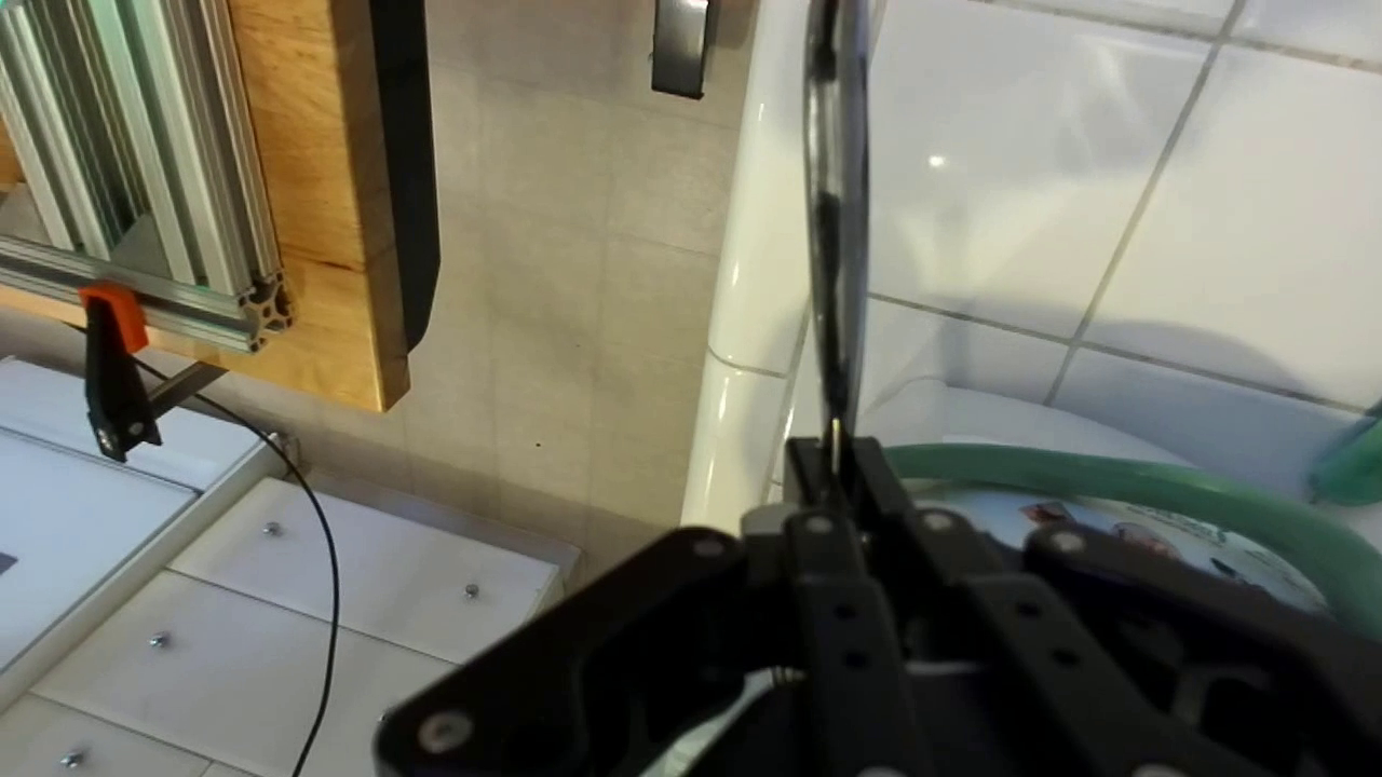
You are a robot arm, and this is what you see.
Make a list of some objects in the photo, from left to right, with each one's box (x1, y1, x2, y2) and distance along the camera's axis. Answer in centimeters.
1. white drawer cabinet: [35, 573, 452, 777]; 150.8 cm
2. black and orange clamp: [79, 283, 225, 463]; 45.7 cm
3. white drawer cabinet: [171, 480, 559, 664]; 172.9 cm

